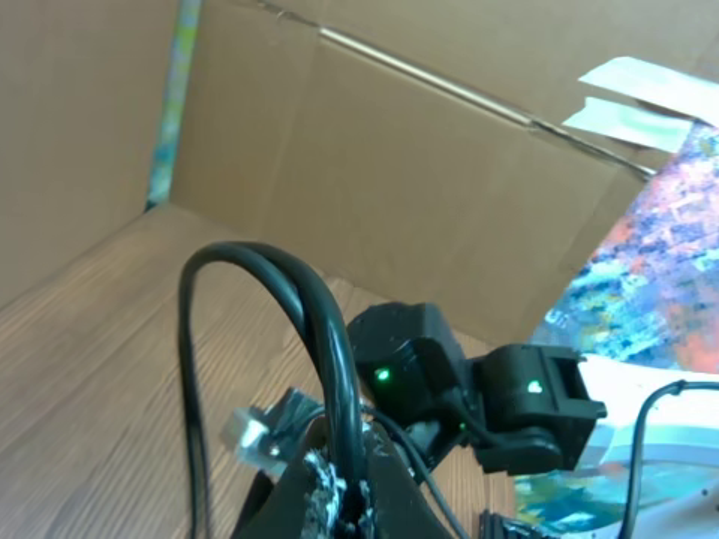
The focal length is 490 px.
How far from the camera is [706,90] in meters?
0.732

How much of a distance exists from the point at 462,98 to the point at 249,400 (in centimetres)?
59.3

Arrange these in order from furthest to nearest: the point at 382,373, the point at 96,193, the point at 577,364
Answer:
1. the point at 96,193
2. the point at 577,364
3. the point at 382,373

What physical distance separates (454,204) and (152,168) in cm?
58.8

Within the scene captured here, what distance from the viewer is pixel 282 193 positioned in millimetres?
981

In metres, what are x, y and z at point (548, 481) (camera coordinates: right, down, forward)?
(0.451, 0.505, 1.156)

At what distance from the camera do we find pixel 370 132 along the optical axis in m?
0.878

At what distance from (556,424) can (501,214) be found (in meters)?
0.628

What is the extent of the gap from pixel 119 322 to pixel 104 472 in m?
0.250

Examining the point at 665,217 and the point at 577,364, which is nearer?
the point at 577,364

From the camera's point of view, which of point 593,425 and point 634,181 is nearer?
point 593,425

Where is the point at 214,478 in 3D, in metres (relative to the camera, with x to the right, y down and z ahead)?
(-0.181, 0.262, 0.605)

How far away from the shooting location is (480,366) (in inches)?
14.44

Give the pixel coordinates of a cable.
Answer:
[322, 324]

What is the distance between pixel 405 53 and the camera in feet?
2.624

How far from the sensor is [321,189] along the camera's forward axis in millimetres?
955

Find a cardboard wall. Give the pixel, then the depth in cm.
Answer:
(369, 165), 90.9 cm

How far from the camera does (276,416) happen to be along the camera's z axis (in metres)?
0.304

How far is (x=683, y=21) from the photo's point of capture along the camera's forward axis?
0.697m
